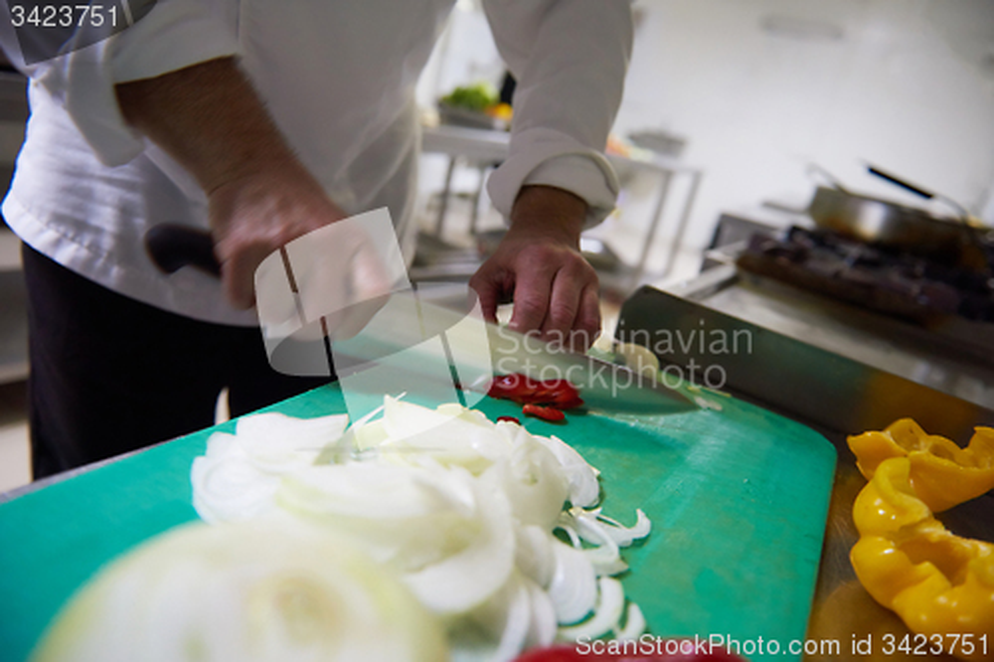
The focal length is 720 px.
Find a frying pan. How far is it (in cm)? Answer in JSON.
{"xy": [899, 223], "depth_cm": 100.1}
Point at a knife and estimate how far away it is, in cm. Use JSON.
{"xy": [456, 332], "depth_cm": 46.8}
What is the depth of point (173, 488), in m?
0.344
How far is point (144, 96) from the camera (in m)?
0.351
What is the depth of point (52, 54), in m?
0.347
